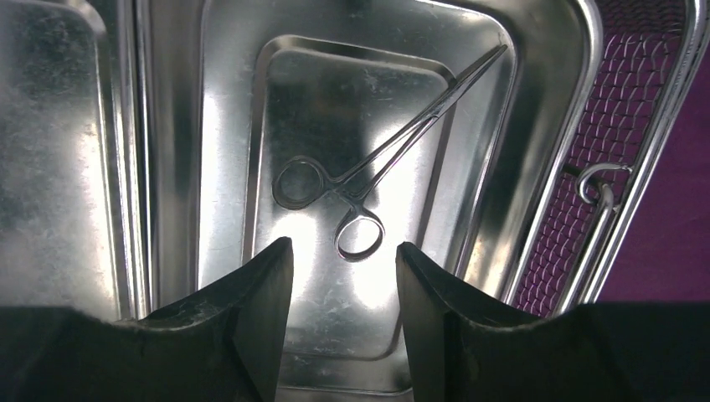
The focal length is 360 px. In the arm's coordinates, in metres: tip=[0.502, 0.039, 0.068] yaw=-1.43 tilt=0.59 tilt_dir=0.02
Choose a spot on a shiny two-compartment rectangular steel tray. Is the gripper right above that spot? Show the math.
Shiny two-compartment rectangular steel tray: pixel (156, 126)
Spot straight below the gripper: (338, 216)
Error right in the image ~ -0.083 m
Error up in the image ~ 0.047 m
Image right, in the arm's axes = (cos(yaw), sin(yaw)) = (cos(-1.43), sin(-1.43)) = (0.140, -0.990)
Image up, in the arm's axes = (-sin(yaw), cos(yaw)) = (0.990, 0.140)
Move = error right * image right + error up * image up = -0.083 * (0.140, -0.990) + 0.047 * (0.990, 0.140) = (0.035, 0.089) m
New position = tip + move = (0.502, 0.039) + (0.035, 0.089) = (0.537, 0.128) m
Distance to move = sqrt(0.035**2 + 0.089**2) = 0.096 m
Lined up (within 0.02 m)? 0.096 >= 0.02, so no
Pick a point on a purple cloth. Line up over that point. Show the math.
Purple cloth: pixel (661, 265)
Spot straight below the gripper: (338, 216)
Error right in the image ~ 0.203 m
Error up in the image ~ -0.041 m
Image right, in the arm's axes = (cos(yaw), sin(yaw)) = (cos(-1.43), sin(-1.43)) = (0.140, -0.990)
Image up, in the arm's axes = (-sin(yaw), cos(yaw)) = (0.990, 0.140)
Move = error right * image right + error up * image up = 0.203 * (0.140, -0.990) + (-0.041) * (0.990, 0.140) = (-0.012, -0.207) m
New position = tip + move = (0.502, 0.039) + (-0.012, -0.207) = (0.490, -0.168) m
Distance to move = sqrt((-0.012)**2 + (-0.207)**2) = 0.207 m
Lined up before moving (within 0.02 m)? 0.207 >= 0.02, so no
